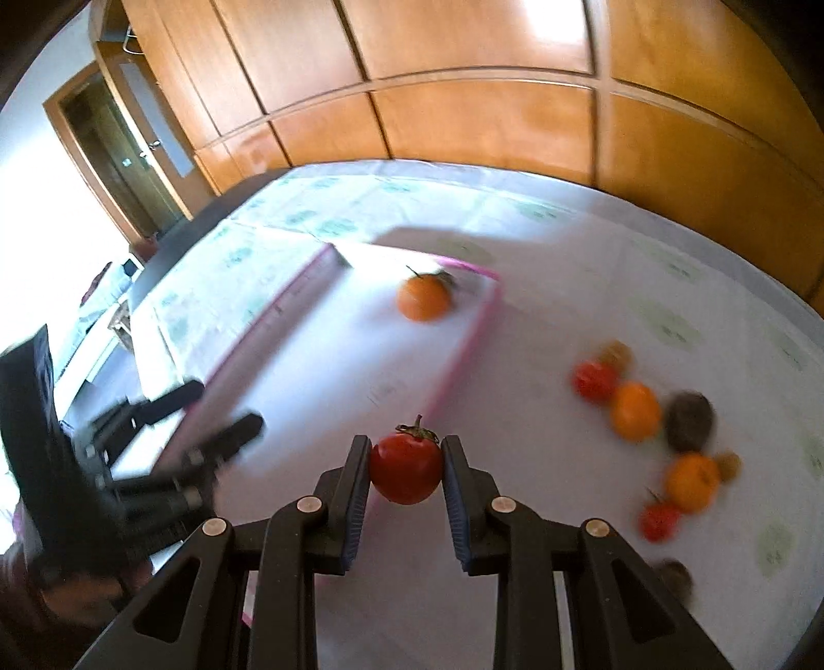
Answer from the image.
### Suppose the red tomato seen at 407,462 stays put and the orange seen at 636,410 is blown away from it. Would the orange seen at 636,410 drift to the right in the photo?
Yes

### Of the orange seen at 636,410 or the red tomato seen at 407,462, which would a right-moving sweep hit last?
The orange

